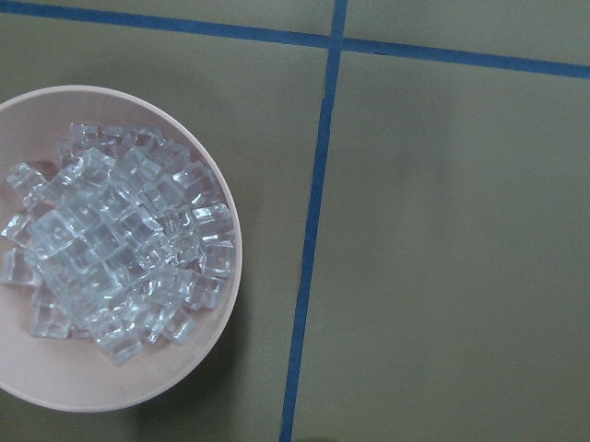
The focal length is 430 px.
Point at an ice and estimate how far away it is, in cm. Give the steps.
Location: (52, 322)
Edges: (33, 320), (70, 325)
Apparent span = √((70 - 33)² + (325 - 320)²) = 37 px
Physical span ≈ 2.6 cm
Distance from the camera = focal length · physical span / apparent span = 430 · 2.6 / 37 = 30.2 cm
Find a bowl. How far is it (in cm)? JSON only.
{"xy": [66, 375], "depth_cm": 29.9}
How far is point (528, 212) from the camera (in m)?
0.35
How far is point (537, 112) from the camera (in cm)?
34.5
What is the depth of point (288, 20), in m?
0.34
